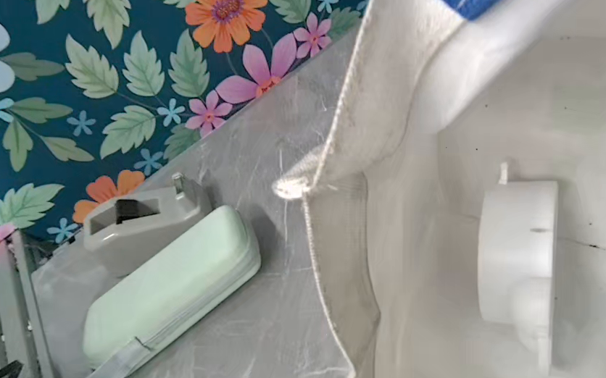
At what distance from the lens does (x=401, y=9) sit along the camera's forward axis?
0.417 ft

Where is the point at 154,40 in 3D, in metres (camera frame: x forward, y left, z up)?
(0.592, 0.168, 0.158)

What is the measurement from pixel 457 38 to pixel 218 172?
18.16 inches

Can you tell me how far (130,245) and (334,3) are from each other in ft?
1.306

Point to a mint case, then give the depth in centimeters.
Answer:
(170, 287), 43.8 centimeters

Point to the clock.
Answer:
[518,266]

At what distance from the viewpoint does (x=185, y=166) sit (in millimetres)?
602

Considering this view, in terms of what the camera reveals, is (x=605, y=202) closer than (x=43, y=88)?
Yes

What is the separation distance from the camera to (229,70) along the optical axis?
652 mm

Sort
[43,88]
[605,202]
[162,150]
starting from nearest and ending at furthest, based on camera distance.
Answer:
[605,202] < [43,88] < [162,150]

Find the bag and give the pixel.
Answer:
(384, 56)

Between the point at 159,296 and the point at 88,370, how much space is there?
0.349 feet

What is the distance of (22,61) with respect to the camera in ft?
1.789

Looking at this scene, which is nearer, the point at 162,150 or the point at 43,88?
the point at 43,88

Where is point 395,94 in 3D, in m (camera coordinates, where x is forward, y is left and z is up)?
(0.141, -0.027, 0.025)

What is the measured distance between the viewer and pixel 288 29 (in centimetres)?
66.3

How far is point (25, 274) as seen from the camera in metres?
0.580

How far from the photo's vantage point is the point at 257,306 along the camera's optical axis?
1.440ft

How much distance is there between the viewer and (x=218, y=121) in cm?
68.0

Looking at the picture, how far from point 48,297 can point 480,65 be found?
544mm
